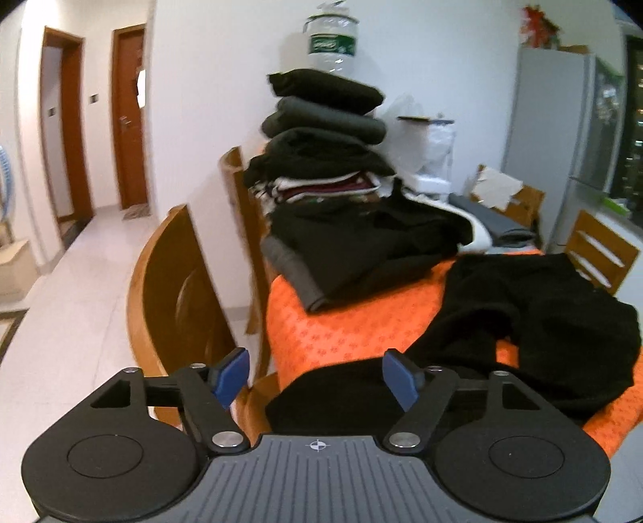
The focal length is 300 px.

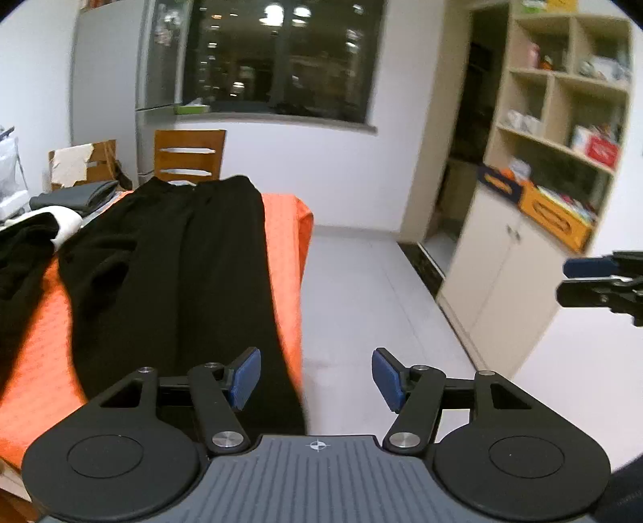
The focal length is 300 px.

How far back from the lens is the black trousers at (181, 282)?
Looks like 0.427 m.
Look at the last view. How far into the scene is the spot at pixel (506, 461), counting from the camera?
Somewhere near 0.046 m.
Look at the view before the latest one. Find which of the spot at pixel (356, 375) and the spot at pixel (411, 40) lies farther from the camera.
The farther one is the spot at pixel (411, 40).
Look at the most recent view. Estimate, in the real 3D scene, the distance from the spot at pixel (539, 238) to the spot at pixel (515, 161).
Estimated: 0.564 m.
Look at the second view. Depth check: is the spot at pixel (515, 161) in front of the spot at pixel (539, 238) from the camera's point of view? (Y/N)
N
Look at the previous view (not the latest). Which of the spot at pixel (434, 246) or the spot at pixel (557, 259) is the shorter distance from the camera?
The spot at pixel (434, 246) is nearer the lens.
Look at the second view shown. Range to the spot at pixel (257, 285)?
The depth is 0.455 m.
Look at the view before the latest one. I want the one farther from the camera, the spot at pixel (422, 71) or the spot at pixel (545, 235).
The spot at pixel (545, 235) sits farther back.
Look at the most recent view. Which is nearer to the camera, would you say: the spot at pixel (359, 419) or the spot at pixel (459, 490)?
Closer: the spot at pixel (459, 490)
